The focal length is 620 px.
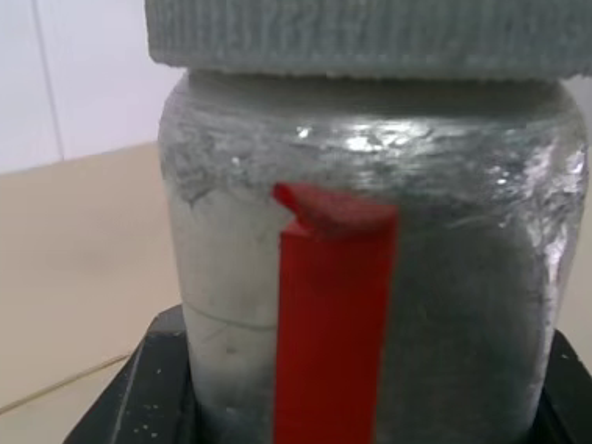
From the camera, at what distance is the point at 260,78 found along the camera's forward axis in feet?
0.193

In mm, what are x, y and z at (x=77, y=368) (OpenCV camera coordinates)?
(-97, 65, 266)

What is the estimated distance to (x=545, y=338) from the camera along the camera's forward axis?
0.063 m

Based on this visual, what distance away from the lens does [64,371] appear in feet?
0.865

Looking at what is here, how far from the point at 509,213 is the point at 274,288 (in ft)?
0.075

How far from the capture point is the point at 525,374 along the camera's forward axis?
0.202ft

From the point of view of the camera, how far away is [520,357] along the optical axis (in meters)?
0.061

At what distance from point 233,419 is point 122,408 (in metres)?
0.012

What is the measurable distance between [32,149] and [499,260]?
638mm

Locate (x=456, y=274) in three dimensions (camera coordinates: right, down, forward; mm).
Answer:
(15, 5, 57)

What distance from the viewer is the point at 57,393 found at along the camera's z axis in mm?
248

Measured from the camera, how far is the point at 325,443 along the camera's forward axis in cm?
5.8

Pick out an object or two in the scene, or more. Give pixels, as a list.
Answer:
- jar [369, 374]

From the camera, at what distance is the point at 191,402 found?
6.6cm
